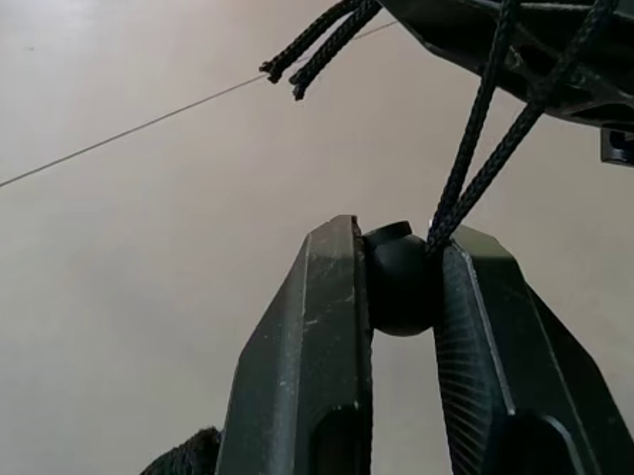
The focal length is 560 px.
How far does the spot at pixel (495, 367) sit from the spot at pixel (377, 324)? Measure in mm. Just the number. 26
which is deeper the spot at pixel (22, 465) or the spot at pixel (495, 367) spot at pixel (22, 465)
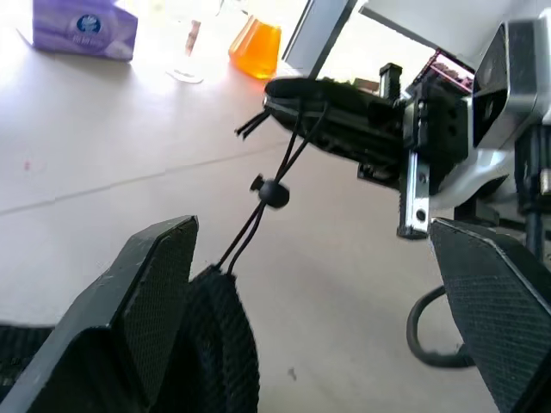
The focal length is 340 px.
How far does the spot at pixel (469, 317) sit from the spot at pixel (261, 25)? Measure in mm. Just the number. 620
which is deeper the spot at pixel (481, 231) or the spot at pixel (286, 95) spot at pixel (286, 95)
